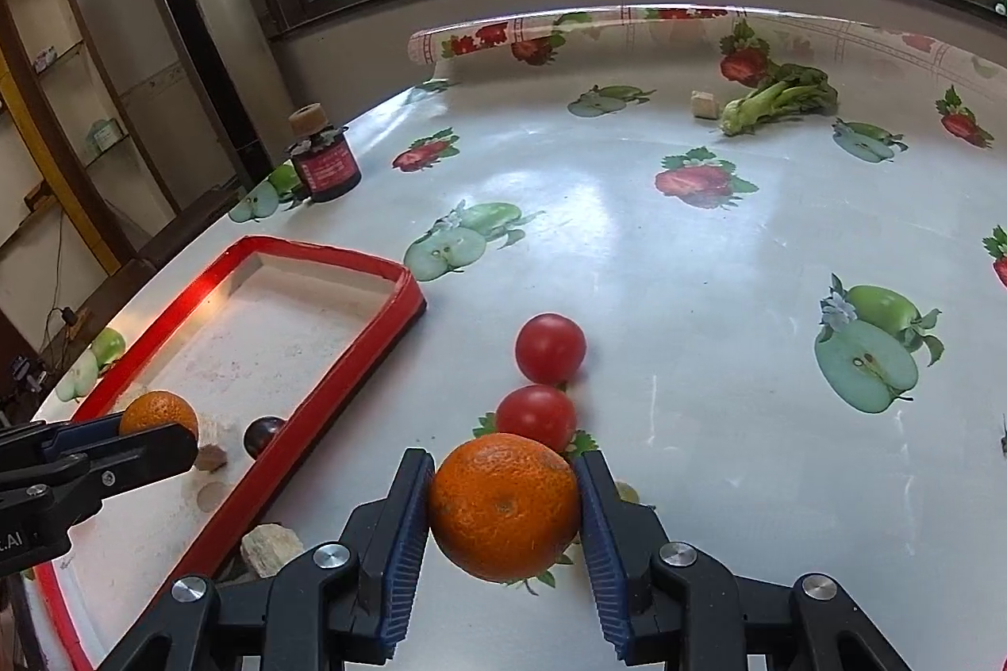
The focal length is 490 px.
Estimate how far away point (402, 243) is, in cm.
34.9
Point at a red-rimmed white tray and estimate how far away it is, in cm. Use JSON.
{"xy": [282, 326], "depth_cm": 31.0}
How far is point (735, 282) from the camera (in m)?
0.245
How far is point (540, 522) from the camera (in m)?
0.100
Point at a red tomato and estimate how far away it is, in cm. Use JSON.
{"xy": [551, 347], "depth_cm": 21.5}
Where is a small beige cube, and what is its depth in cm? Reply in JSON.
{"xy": [705, 104], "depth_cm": 37.9}
